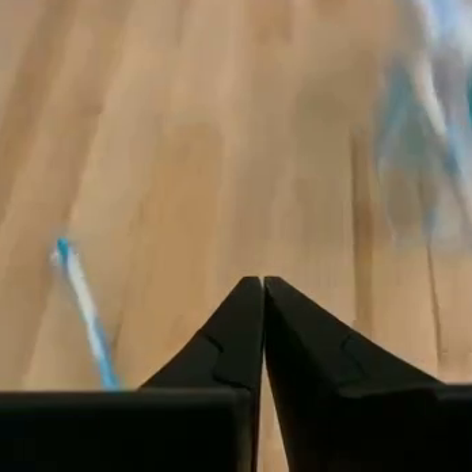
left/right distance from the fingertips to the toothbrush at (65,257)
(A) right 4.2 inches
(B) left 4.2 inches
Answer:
B
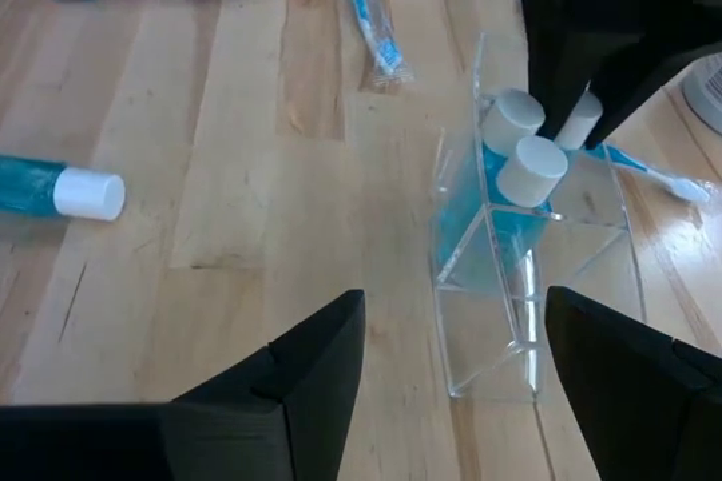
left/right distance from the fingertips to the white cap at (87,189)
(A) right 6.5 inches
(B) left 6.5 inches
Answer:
B
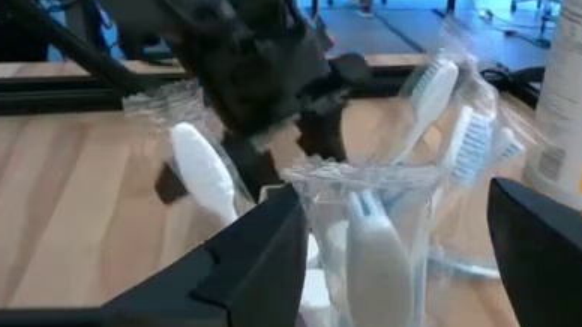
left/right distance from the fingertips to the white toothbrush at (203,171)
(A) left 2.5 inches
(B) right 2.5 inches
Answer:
A
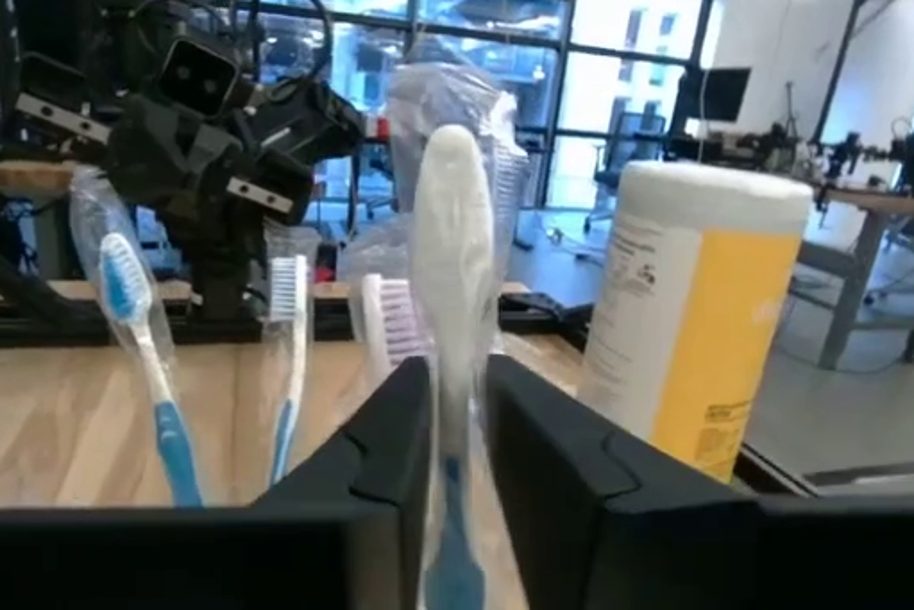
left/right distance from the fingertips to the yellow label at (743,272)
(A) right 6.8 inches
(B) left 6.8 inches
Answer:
A
